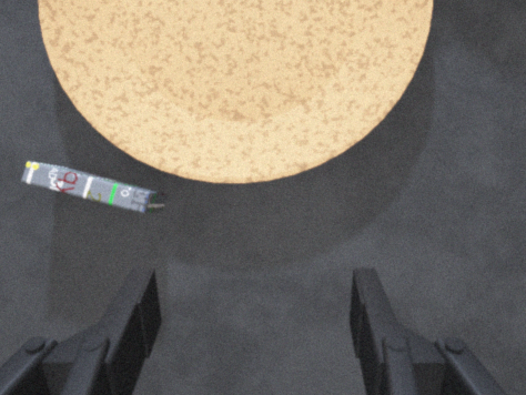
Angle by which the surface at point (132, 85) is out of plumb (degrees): 62 degrees
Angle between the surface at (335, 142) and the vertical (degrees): 52 degrees
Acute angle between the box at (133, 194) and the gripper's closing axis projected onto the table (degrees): 14 degrees
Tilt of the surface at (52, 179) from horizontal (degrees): 0 degrees
